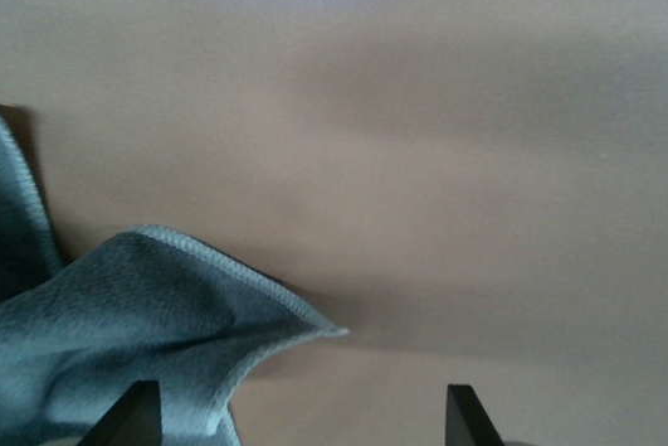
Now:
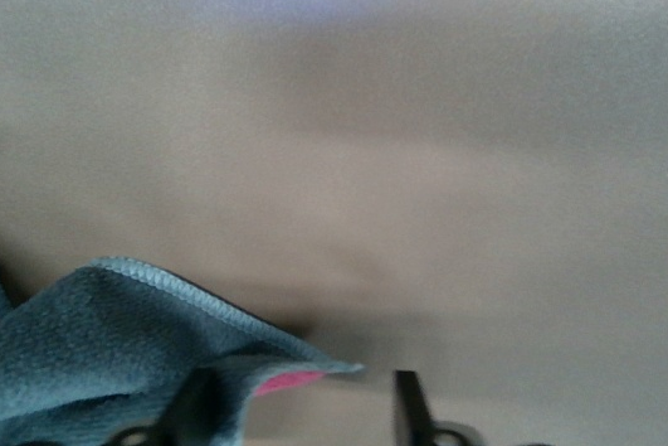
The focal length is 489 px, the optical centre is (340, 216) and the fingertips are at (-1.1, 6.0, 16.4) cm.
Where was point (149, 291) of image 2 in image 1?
[176, 253]
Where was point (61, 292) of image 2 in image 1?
[106, 250]
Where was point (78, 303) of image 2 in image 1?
[121, 259]
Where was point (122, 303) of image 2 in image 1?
[155, 261]
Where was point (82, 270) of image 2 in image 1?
[122, 234]
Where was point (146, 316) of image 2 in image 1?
[174, 273]
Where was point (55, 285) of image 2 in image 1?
[102, 245]
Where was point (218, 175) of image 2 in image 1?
[241, 154]
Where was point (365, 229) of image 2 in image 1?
[365, 206]
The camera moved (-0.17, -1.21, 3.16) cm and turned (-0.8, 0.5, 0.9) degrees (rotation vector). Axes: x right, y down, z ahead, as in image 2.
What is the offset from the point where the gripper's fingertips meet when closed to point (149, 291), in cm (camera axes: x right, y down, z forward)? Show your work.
Same point in image 1: (176, 253)
Lens distortion: small
With the camera's turn undone = (176, 253) rotated by (0.8, -0.5, -0.9) degrees = (172, 249)
Shift in y = 249 - 291 = -42 px
Pixels from centre = 249 - 216 = 33 px
Depth = (focal length * move down - pixels from centre * move ahead) / shift = (489 * (-1.21) - 33 * 3.16) / (-42) = (-591.69 - 104.28) / (-42) = -695.97 / (-42) = 16.6 cm
Right of the camera = (x - centre x) * depth / focal length = (149 - 340) * 16.6 / 489 = -6.5 cm
Down from the camera = (y - centre y) * depth / focal length = (291 - 216) * 16.6 / 489 = 2.5 cm
From the fingertips = (right, down, depth) - fingertips = (-6.5, 2.5, 16.6) - (-1.1, 6.0, 16.4) = (-5.4, -3.5, 0.2) cm
Would closing now pinch that exact spot? no
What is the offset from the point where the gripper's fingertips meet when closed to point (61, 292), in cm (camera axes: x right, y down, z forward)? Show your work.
Same point in image 1: (106, 250)
Lens distortion: small
With the camera's turn undone = (106, 250) rotated by (0.8, -0.5, -0.9) degrees = (101, 247)
Shift in y = 247 - 292 = -45 px
Pixels from centre = 247 - 216 = 31 px
Depth = (focal length * move down - pixels from centre * move ahead) / shift = (489 * (-1.21) - 31 * 3.16) / (-45) = (-591.69 - 97.96) / (-45) = -689.65 / (-45) = 15.3 cm
Right of the camera = (x - centre x) * depth / focal length = (61 - 340) * 15.3 / 489 = -8.7 cm
Down from the camera = (y - centre y) * depth / focal length = (292 - 216) * 15.3 / 489 = 2.4 cm
From the fingertips = (right, down, depth) - fingertips = (-8.7, 2.4, 15.3) - (-1.1, 6.0, 16.4) = (-7.6, -3.6, -1.1) cm
Would closing now pinch that exact spot? no
